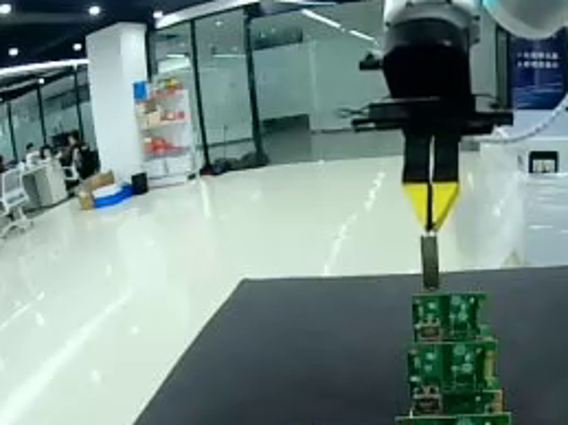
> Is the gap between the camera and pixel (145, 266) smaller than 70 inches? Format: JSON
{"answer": false}
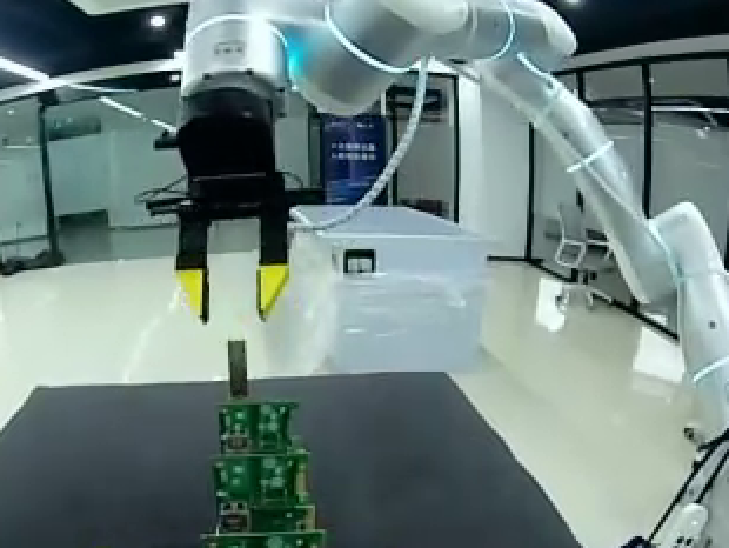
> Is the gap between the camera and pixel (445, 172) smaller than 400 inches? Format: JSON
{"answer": true}
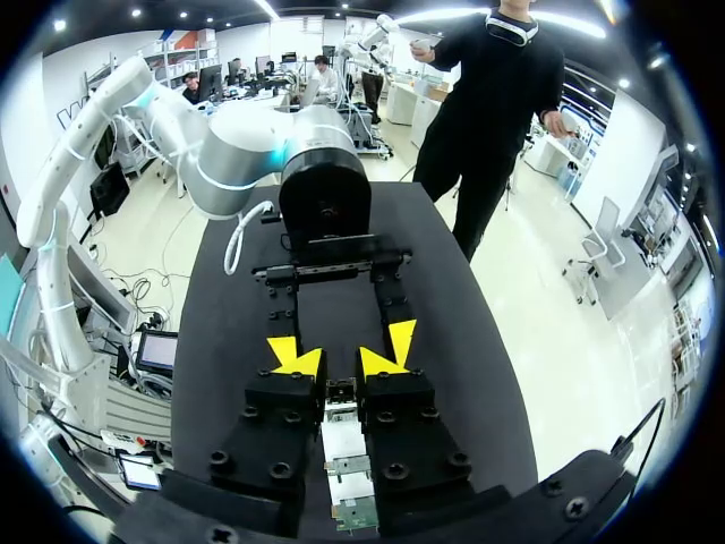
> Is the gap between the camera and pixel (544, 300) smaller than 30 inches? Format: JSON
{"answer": false}
